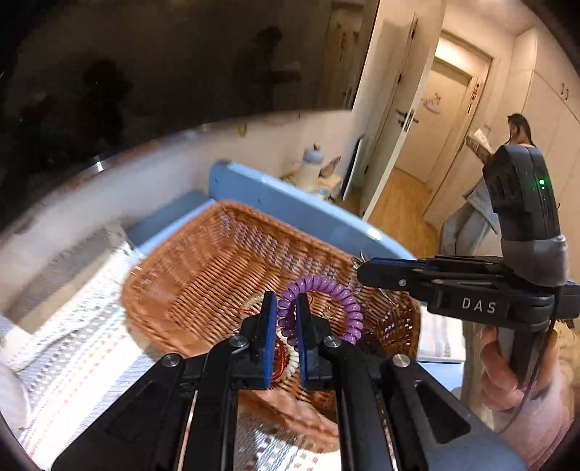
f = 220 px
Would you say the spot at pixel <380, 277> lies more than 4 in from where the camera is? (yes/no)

yes

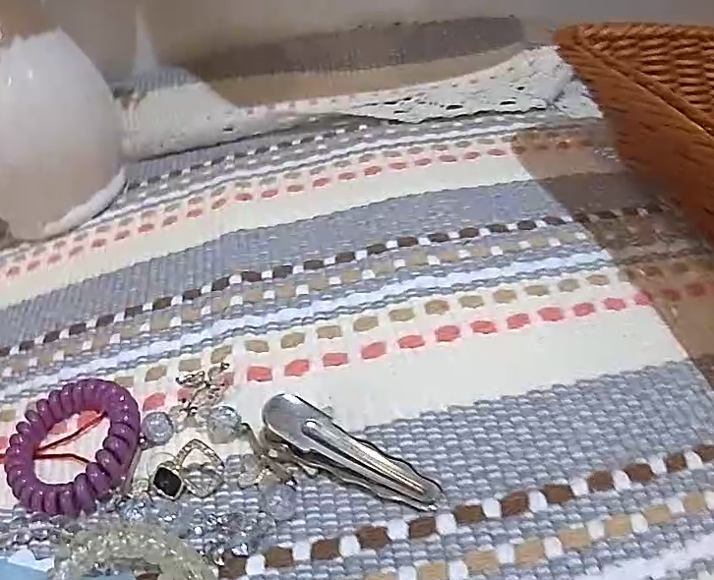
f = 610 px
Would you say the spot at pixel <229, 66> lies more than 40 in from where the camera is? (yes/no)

no

